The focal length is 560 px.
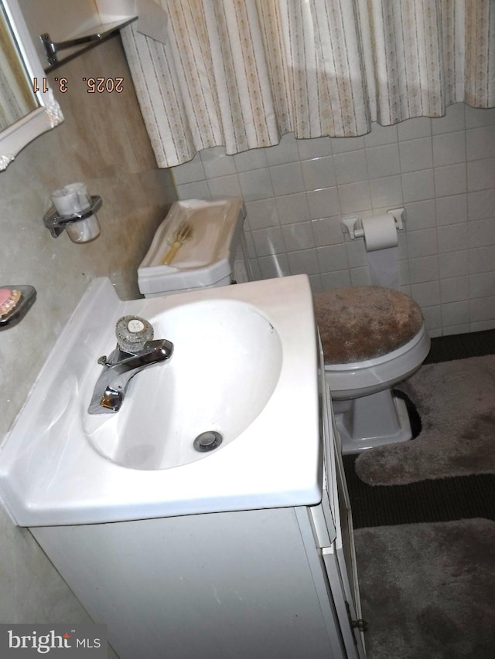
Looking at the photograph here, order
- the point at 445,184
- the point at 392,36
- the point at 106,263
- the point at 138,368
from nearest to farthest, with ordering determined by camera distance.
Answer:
the point at 138,368
the point at 106,263
the point at 392,36
the point at 445,184

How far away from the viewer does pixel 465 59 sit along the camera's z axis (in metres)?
1.73

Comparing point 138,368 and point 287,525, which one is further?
point 138,368

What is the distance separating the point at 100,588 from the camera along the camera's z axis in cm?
92

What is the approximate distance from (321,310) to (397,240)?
0.48 metres

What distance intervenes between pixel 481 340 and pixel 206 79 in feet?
4.82

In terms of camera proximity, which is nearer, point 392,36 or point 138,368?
point 138,368

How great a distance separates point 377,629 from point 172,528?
86 cm

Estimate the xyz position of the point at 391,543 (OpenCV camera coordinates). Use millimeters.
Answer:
(409, 607, 1593)

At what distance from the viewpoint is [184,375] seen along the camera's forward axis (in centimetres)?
117

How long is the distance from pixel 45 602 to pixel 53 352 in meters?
0.40

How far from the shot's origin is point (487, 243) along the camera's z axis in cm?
214

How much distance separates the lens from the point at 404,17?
5.35 feet

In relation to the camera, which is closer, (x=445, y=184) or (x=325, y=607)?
(x=325, y=607)

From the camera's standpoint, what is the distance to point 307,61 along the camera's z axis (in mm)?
1702

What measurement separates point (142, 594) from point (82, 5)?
3.92 feet

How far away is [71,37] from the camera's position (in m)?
1.12

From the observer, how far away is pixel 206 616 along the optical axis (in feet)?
3.05

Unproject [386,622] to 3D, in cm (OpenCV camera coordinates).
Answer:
(35, 74, 141)

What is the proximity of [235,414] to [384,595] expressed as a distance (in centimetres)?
78

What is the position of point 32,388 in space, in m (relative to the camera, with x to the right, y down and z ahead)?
(-0.35, 0.10, 0.91)

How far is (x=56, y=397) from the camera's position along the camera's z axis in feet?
3.07

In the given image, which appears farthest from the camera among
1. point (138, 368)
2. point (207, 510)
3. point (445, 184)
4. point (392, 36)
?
point (445, 184)
